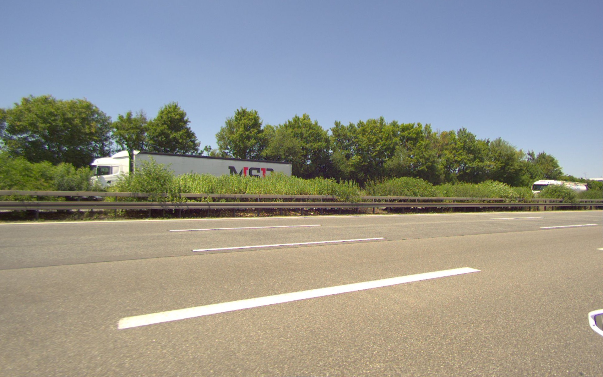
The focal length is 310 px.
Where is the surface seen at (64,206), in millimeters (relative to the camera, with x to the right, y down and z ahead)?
(-9693, 609, 12507)

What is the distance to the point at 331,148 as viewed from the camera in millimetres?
48372

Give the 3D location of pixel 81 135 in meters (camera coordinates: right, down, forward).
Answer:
(-23.02, -5.51, 32.03)

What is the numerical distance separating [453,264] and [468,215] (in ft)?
48.6

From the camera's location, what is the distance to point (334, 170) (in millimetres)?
48159

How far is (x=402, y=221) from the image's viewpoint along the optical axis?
14328 mm

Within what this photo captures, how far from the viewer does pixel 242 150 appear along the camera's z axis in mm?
41673

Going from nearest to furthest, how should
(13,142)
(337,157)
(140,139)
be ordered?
(13,142), (140,139), (337,157)

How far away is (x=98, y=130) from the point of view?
109 ft

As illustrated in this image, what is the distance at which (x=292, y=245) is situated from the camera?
8058 millimetres

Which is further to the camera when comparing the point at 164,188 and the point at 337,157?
the point at 337,157

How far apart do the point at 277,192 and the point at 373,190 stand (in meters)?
8.64

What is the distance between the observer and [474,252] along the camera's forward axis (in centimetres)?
759

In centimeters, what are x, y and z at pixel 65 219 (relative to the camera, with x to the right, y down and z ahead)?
(-919, 108, 1190)

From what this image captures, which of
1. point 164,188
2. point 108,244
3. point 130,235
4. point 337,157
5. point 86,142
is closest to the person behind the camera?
point 108,244

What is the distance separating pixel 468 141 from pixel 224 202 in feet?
194

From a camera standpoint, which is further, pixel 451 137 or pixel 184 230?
pixel 451 137

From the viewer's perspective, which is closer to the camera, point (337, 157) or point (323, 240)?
point (323, 240)

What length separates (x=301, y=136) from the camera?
46.1m

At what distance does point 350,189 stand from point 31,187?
1572cm

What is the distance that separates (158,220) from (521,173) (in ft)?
267

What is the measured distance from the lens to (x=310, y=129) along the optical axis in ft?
146

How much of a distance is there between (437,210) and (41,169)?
77.2ft
